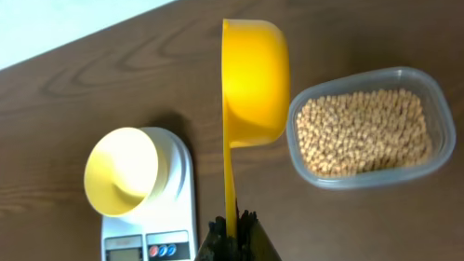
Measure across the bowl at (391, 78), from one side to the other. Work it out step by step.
True span ≈ 12.3 cm
Opposite edges: (359, 73), (381, 185)
Apparent span = √((381 - 359)² + (185 - 73)²) = 114 px
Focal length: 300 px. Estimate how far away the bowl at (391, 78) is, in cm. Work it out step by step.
Depth = focal length × true span / apparent span = 300 × 12.3 / 114 = 32.4 cm
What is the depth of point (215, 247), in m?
0.082
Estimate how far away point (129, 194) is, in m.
0.440
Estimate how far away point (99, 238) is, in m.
0.480
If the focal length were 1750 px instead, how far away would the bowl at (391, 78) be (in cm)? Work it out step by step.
Depth = focal length × true span / apparent span = 1750 × 12.3 / 114 = 188.8 cm
